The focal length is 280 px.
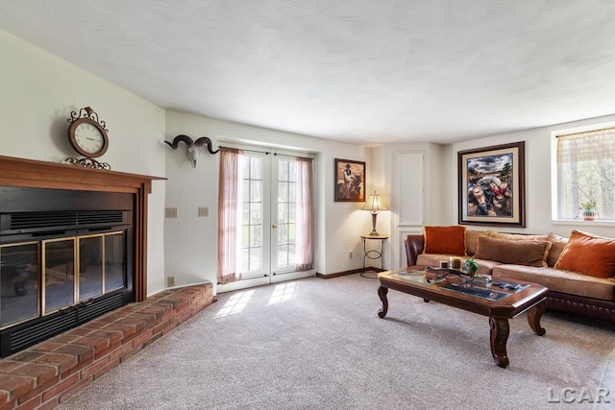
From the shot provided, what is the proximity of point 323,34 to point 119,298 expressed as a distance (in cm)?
280

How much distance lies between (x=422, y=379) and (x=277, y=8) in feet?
8.29

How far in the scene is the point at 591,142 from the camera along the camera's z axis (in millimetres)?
3643

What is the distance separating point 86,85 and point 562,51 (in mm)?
3686

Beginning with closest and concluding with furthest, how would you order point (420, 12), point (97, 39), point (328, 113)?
point (420, 12), point (97, 39), point (328, 113)

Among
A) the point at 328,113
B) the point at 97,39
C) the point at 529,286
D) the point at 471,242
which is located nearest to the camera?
the point at 97,39

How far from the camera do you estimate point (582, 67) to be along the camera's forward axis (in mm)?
2205

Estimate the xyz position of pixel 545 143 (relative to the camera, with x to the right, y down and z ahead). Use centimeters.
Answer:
(330, -85, 387)

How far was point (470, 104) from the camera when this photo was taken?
302cm

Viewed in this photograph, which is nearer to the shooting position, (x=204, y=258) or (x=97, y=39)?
(x=97, y=39)

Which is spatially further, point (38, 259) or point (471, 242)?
point (471, 242)

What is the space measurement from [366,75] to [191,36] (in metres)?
1.36

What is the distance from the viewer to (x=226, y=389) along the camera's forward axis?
71.9 inches

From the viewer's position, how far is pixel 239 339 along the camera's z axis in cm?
251

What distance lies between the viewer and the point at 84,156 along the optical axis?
92.3 inches

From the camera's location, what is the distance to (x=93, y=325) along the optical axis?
222cm

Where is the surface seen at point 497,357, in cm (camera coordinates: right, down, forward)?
(143, 115, 211)

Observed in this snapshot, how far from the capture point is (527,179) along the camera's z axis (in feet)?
13.4

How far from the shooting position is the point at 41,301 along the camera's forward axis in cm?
197

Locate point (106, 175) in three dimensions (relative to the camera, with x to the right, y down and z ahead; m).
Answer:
(-1.71, -0.25, 2.37)

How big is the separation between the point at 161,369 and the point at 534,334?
3234 millimetres

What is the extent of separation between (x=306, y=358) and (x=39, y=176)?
2328 millimetres
